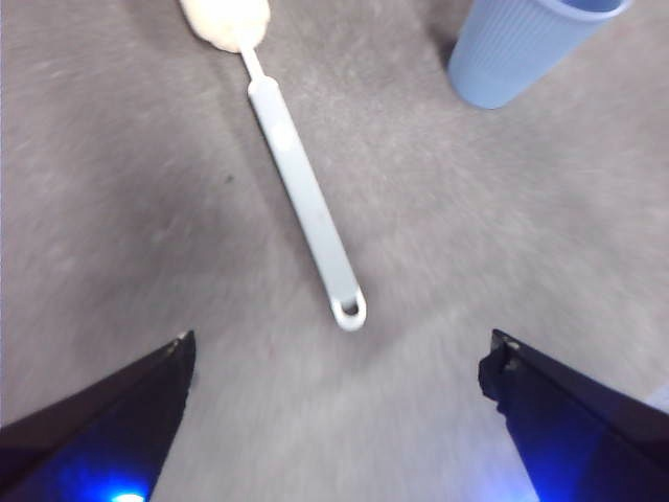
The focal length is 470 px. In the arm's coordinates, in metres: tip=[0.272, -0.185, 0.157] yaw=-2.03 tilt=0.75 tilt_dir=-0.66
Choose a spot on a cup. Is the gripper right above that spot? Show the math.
Cup: at (523, 47)
Going straight down, the gripper lands at: (295, 393)
Offset right in the image ≈ 0.127 m
Offset up in the image ≈ 0.201 m
Image right, in the arm's axes = (cos(yaw), sin(yaw)) = (cos(-2.03), sin(-2.03)) = (-0.443, -0.896)
Image up, in the arm's axes = (-sin(yaw), cos(yaw)) = (0.896, -0.443)
Move = offset right × image right + offset up × image up = 0.127 × (-0.443, -0.896) + 0.201 × (0.896, -0.443) = (0.124, -0.203) m
Goal = tip + move = (0.272, -0.185) + (0.124, -0.203) = (0.396, -0.388) m
Length of the move = √(0.124² + (-0.203)²) = 0.238 m
Lined up (within 0.02 m)? 0.238 ≥ 0.02, so no
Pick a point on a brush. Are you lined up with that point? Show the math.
Brush: at (298, 188)
Going straight down, the gripper lands at: (295, 393)
Offset right in the image ≈ -0.004 m
Offset up in the image ≈ 0.121 m
Image right, in the arm's axes = (cos(yaw), sin(yaw)) = (cos(-2.03), sin(-2.03)) = (-0.443, -0.896)
Image up, in the arm's axes = (-sin(yaw), cos(yaw)) = (0.896, -0.443)
Move = offset right × image right + offset up × image up = -0.004 × (-0.443, -0.896) + 0.121 × (0.896, -0.443) = (0.110, -0.050) m
Goal = tip + move = (0.272, -0.185) + (0.110, -0.050) = (0.382, -0.235) m
Length of the move = √(0.110² + (-0.050)²) = 0.121 m
Lined up (within 0.02 m)? 0.121 ≥ 0.02, so no
